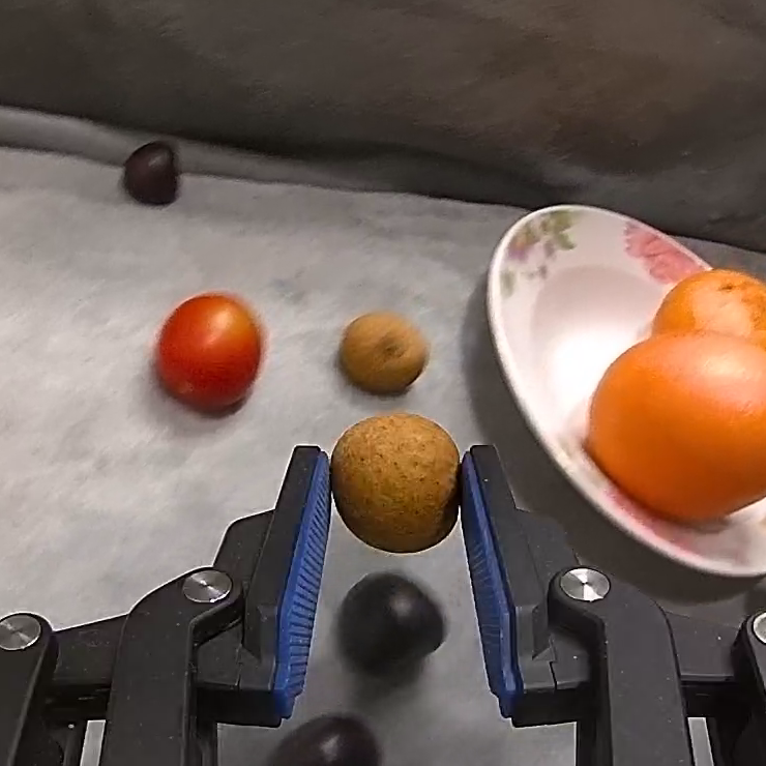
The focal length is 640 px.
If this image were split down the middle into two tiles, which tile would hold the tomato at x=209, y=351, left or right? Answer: Left
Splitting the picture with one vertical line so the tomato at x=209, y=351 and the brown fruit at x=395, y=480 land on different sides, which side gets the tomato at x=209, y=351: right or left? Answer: Left
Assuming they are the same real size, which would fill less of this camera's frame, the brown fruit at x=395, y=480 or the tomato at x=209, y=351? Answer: The tomato
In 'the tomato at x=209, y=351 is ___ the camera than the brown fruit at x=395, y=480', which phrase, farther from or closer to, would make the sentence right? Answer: Farther from
